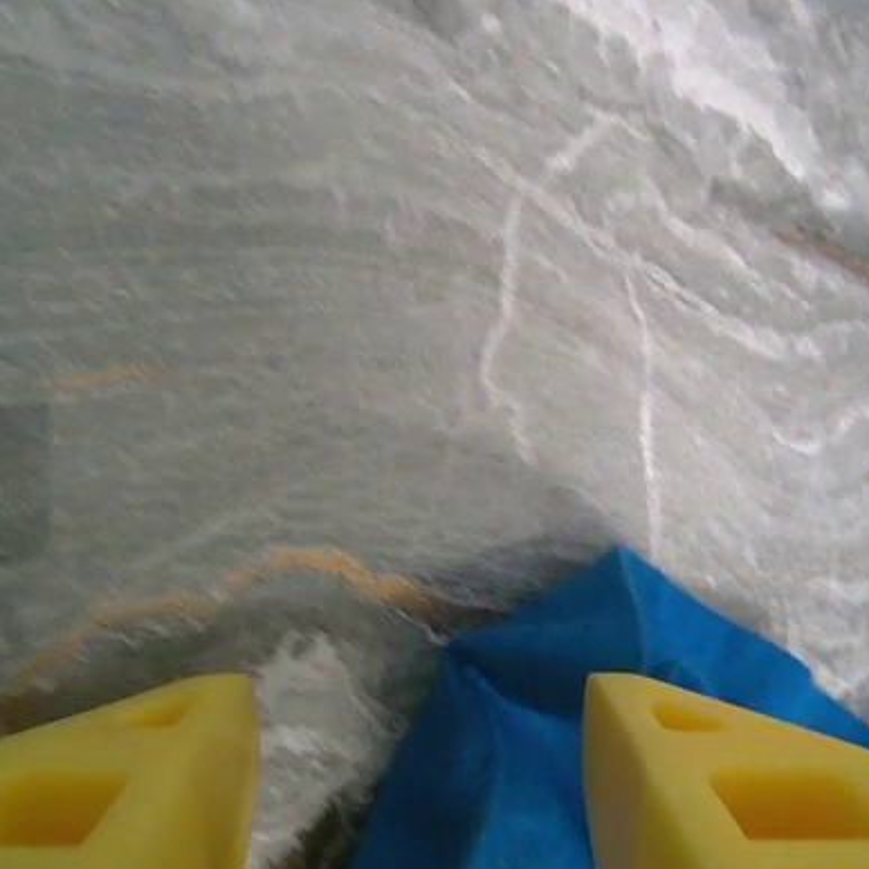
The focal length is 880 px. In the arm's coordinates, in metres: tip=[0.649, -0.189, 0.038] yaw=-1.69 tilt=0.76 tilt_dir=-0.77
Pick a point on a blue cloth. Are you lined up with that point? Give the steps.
Blue cloth: at (477, 838)
Going straight down, the gripper lands at: (367, 702)
Gap right in the image ≈ 0.010 m
Gap up in the image ≈ -0.015 m
Image right, in the arm's axes = (cos(yaw), sin(yaw)) = (cos(-1.69), sin(-1.69)) = (-0.119, -0.993)
Image up, in the arm's axes = (-sin(yaw), cos(yaw)) = (0.993, -0.119)
Move = gap right * image right + gap up * image up = 0.010 * (-0.119, -0.993) + (-0.015) * (0.993, -0.119) = (-0.016, -0.008) m
Target = tip + move = (0.649, -0.189) + (-0.016, -0.008) = (0.633, -0.197) m
Distance to move = sqrt((-0.016)^2 + (-0.008)^2) = 0.018 m
Lined up (within 0.02 m)? 0.018 < 0.02, so yes
